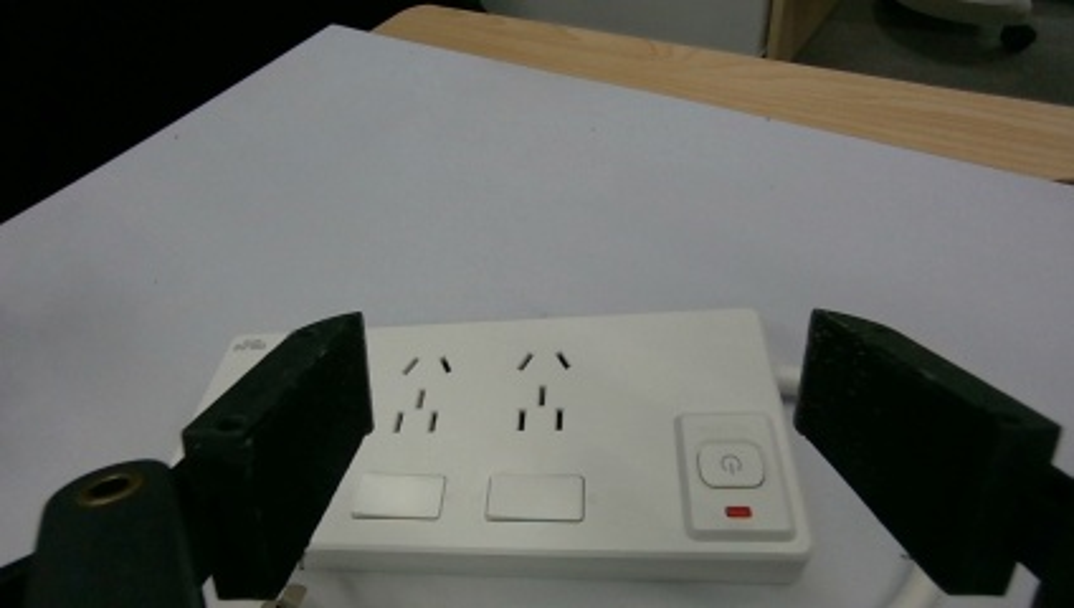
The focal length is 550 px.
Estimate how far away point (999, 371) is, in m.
0.191
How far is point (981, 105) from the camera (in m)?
0.312
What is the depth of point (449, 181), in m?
0.318
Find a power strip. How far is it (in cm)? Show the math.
Location: (576, 449)
Edges: (556, 573), (563, 320)
Apparent size = √((563 - 556)² + (573 - 320)²) = 253 px
True size ≈ 8.5 cm
Depth = focal length · true size / apparent size = 550 · 8.5 / 253 = 18.5 cm
